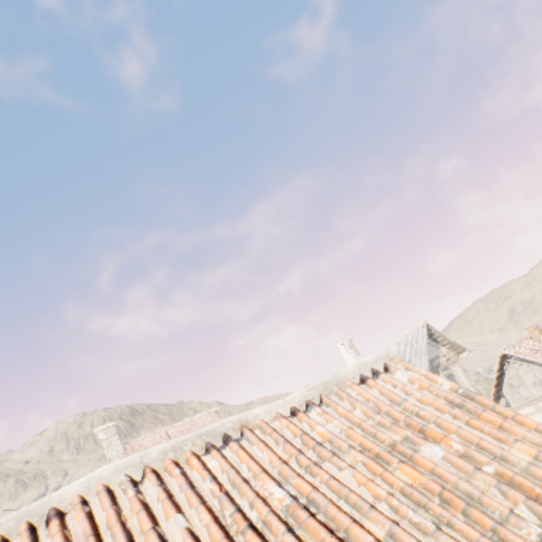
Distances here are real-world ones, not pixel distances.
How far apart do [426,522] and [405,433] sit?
3.38 ft

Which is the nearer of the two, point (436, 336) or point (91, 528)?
point (91, 528)

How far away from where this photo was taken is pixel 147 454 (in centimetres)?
386

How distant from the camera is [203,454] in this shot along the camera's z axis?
3.94 meters

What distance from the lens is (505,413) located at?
12.7 ft

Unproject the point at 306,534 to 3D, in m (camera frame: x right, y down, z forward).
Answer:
(0.25, 1.86, 2.91)

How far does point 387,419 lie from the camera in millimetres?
3997

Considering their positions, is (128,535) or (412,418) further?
(412,418)

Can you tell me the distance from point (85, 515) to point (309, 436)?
1.90 meters

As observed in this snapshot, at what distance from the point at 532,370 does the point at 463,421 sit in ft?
70.0

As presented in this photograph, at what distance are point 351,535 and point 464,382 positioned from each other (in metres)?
28.2

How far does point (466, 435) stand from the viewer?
12.0 feet

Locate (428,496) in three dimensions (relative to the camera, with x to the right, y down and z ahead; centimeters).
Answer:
(118, 170, 309)

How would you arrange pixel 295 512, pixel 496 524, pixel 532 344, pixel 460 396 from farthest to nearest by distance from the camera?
pixel 532 344 → pixel 460 396 → pixel 295 512 → pixel 496 524

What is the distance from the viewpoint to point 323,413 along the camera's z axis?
427 cm

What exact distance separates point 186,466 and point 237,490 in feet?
2.02

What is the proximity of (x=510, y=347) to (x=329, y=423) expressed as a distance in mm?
21790

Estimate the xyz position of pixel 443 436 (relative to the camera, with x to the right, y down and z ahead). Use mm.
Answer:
(1511, 1465, 3669)

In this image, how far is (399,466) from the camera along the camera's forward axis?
3389 mm

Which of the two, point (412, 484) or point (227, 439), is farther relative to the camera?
point (227, 439)

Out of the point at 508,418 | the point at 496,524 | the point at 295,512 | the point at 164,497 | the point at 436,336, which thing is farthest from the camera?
the point at 436,336

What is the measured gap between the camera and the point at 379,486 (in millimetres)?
3208

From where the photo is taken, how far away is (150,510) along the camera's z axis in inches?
131
